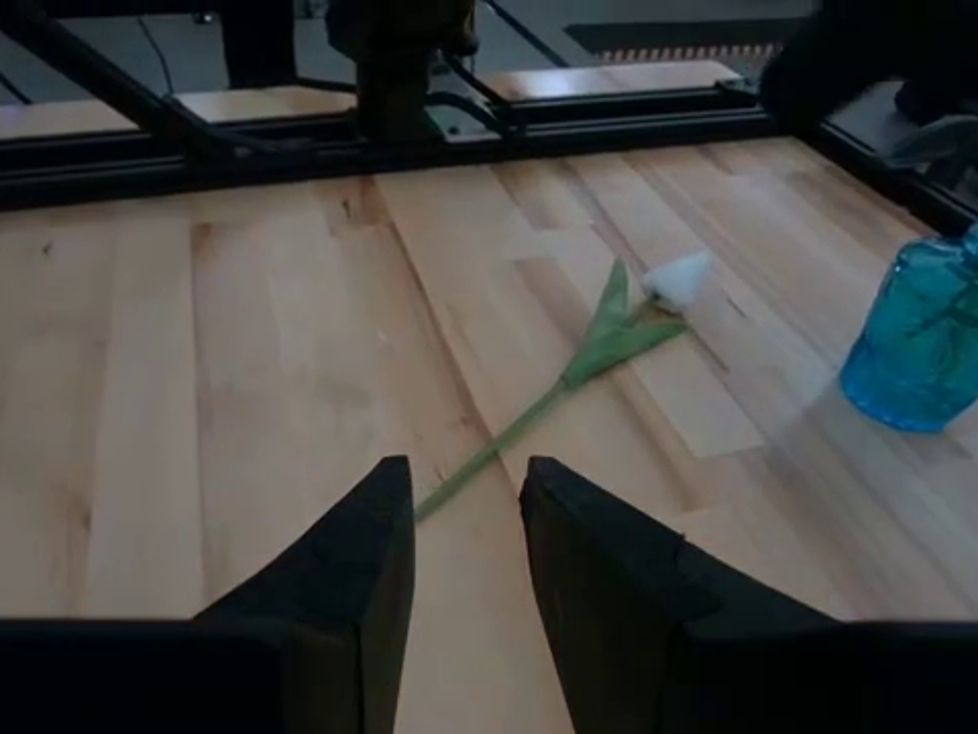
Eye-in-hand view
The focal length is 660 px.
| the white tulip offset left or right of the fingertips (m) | right 0.143 |
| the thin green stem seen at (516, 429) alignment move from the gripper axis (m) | right 0.041, down 0.086 |
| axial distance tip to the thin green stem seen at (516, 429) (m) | 0.199 |
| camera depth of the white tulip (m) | 0.384 |
